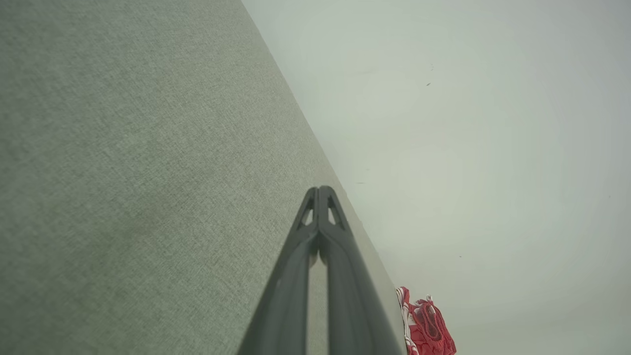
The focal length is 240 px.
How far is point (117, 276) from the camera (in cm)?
12.5
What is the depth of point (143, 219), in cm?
14.6
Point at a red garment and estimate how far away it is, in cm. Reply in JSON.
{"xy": [432, 341], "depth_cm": 53.5}
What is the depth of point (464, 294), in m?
0.817
